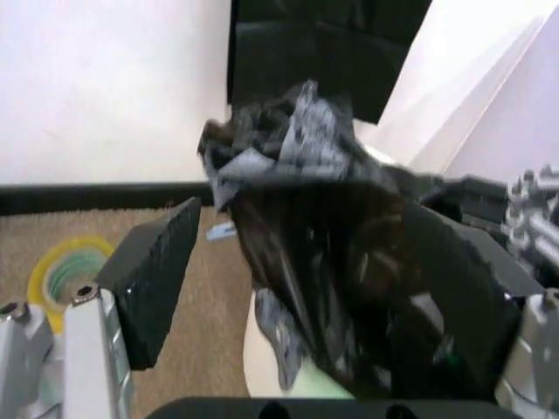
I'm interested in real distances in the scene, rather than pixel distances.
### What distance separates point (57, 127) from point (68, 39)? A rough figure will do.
4 inches

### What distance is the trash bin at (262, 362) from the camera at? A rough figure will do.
15 inches

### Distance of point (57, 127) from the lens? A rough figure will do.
17 inches

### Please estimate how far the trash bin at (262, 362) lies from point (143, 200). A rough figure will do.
14 inches

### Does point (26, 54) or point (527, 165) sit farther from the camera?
point (527, 165)

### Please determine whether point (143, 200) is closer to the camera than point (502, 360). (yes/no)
no

